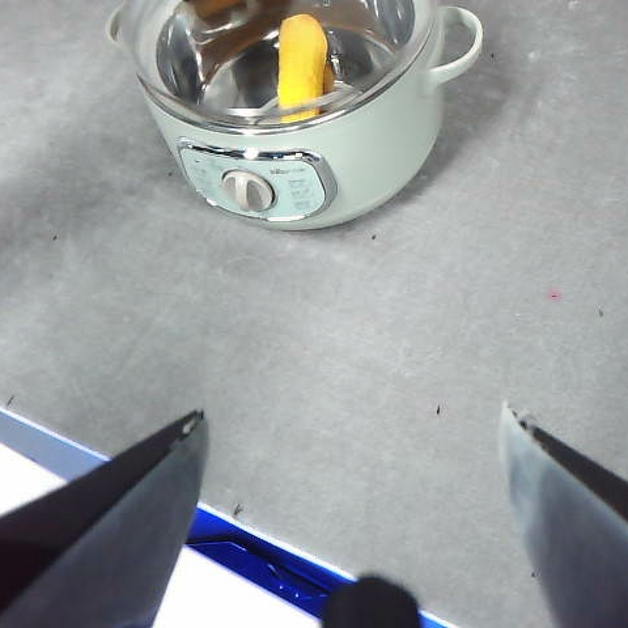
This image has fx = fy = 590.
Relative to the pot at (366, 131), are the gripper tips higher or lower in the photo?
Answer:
Lower.
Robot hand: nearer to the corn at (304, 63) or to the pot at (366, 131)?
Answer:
The pot.
